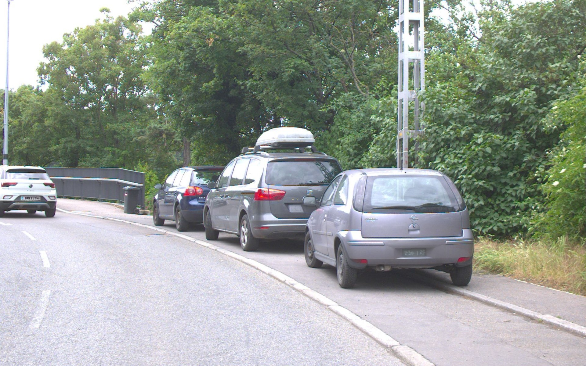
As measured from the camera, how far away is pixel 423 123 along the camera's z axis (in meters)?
17.3

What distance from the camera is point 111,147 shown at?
51.0m

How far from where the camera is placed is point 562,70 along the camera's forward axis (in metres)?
15.0

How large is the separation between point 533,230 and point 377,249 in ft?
12.3

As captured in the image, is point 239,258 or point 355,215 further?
point 239,258

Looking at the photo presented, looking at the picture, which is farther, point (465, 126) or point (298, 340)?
point (465, 126)

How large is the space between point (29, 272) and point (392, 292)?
5.76 meters

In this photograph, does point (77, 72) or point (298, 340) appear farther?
point (77, 72)

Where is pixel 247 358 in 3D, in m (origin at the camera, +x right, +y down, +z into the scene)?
(-0.35, 1.44, 8.44)

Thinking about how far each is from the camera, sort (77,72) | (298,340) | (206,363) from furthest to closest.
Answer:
(77,72) → (298,340) → (206,363)

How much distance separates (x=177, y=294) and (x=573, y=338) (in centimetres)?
509

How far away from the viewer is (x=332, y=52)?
2350 centimetres

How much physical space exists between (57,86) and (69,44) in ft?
21.6

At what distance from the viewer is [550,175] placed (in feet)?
46.4

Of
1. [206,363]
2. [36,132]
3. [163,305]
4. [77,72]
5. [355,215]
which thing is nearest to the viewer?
[206,363]

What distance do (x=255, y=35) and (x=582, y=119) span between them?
8974mm

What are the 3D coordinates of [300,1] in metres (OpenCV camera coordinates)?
(0.18, -3.40, 20.12)

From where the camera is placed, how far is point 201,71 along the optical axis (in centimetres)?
2729

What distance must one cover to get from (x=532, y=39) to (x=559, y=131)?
7.34ft

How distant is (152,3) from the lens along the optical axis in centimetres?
3044

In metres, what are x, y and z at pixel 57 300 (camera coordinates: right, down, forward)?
(-2.69, 1.39, 12.01)

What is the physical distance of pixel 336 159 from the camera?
17863 millimetres

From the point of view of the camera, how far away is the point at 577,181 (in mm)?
12707
